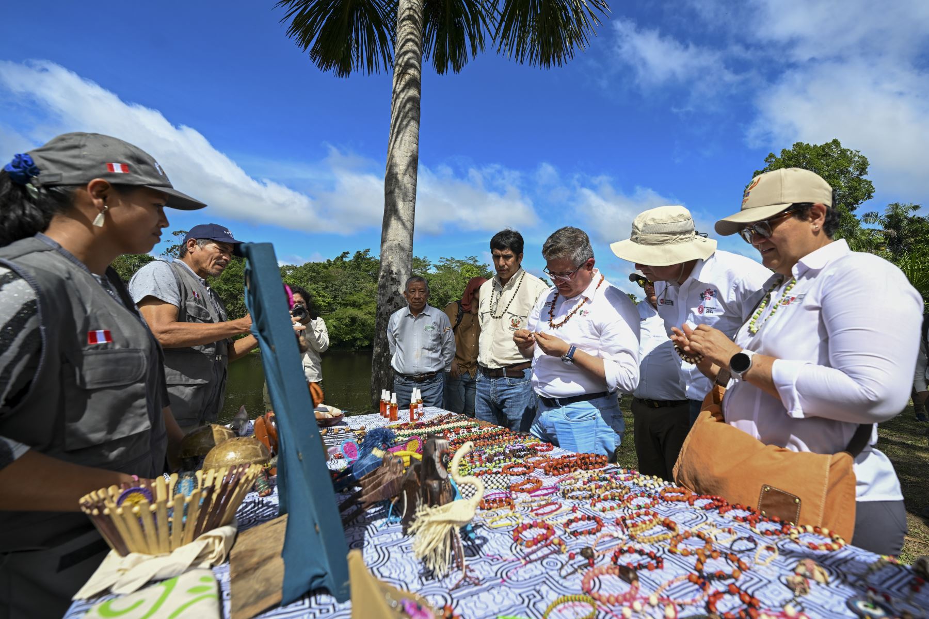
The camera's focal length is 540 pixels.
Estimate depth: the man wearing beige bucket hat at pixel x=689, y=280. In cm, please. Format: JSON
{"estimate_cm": 154.8}
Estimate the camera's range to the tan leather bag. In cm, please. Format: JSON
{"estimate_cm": 94.5}
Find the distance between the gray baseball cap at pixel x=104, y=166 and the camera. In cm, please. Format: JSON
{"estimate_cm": 91.9}
